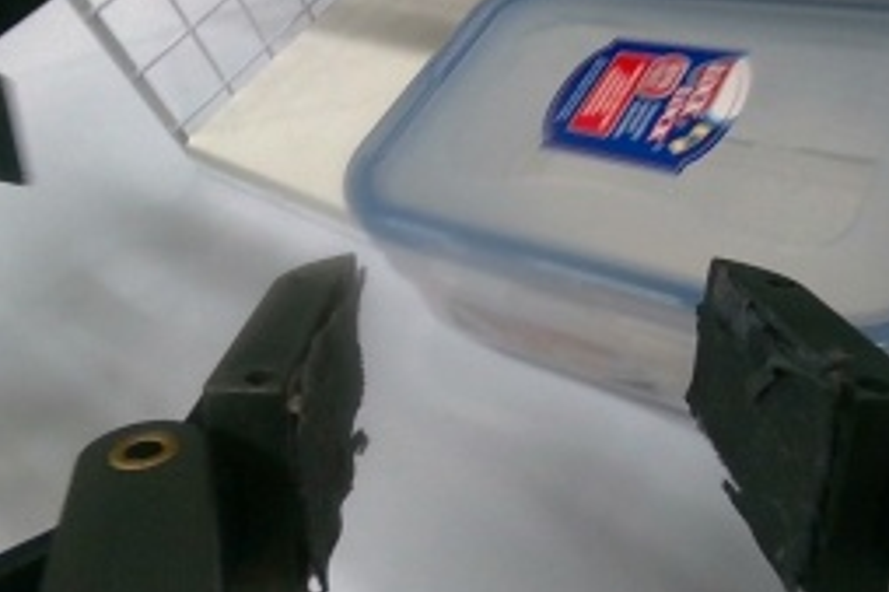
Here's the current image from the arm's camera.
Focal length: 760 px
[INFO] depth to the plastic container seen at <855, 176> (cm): 13.0
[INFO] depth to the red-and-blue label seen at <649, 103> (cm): 15.6
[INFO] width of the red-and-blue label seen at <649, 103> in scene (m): 0.037
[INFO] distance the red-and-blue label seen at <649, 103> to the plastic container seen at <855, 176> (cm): 4.3
